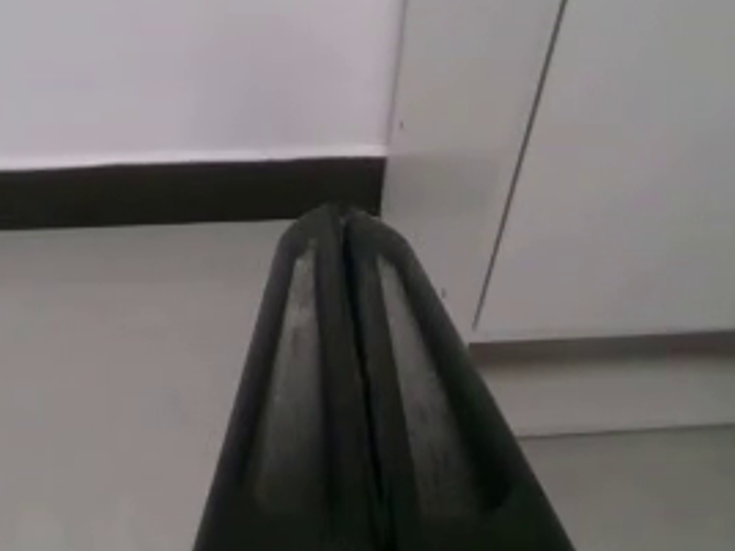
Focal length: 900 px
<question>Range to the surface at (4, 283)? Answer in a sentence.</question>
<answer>The camera depth at the surface at (4, 283) is 67.3 cm.</answer>
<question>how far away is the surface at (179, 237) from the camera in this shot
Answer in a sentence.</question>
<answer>Seen from the camera, the surface at (179, 237) lies at a depth of 72.4 cm.</answer>
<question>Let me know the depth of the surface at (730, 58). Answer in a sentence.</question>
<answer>The surface at (730, 58) appears at a camera distance of 42.0 cm.</answer>
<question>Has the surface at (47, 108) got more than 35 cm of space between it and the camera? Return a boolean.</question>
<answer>true</answer>
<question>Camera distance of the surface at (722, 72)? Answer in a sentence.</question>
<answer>In this image, the depth of the surface at (722, 72) is roughly 42.5 cm.</answer>
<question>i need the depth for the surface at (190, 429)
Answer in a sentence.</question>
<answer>The range from the camera to the surface at (190, 429) is 61.7 cm.</answer>
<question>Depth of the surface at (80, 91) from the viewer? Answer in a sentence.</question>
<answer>The surface at (80, 91) is at a depth of 63.6 cm.</answer>
